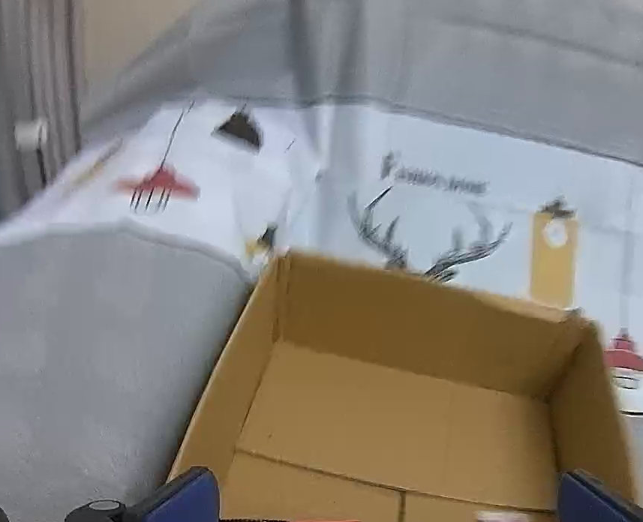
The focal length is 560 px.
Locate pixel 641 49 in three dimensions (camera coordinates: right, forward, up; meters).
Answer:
(0.387, 0.589, 0.284)

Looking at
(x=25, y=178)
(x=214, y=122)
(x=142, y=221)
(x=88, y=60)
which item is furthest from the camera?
(x=88, y=60)

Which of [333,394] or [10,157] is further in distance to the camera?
[10,157]

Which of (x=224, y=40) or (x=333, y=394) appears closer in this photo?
(x=333, y=394)

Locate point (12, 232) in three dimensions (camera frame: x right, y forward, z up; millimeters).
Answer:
(-259, 418, 32)

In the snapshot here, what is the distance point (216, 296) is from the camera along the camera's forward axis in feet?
1.335

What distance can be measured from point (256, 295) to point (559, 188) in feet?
1.331

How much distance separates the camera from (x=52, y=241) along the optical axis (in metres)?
0.401

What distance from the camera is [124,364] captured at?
327 mm

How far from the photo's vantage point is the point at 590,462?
37.1 cm

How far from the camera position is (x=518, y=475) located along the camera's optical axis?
0.419 metres

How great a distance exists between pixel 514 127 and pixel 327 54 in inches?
9.23

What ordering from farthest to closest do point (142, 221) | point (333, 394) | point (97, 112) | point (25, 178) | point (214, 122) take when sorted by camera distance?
point (25, 178) → point (97, 112) → point (214, 122) → point (333, 394) → point (142, 221)

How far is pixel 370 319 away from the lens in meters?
0.488

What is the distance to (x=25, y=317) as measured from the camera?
0.333 metres

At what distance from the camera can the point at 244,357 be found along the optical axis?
41.0cm

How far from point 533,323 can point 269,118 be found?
1.225ft

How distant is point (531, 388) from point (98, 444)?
15.04 inches

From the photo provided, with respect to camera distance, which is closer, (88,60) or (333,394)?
(333,394)

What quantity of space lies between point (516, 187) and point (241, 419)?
413 millimetres

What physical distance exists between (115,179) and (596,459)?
0.465 metres

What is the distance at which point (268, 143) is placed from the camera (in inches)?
23.99

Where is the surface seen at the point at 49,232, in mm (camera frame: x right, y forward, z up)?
(-216, 410, 28)
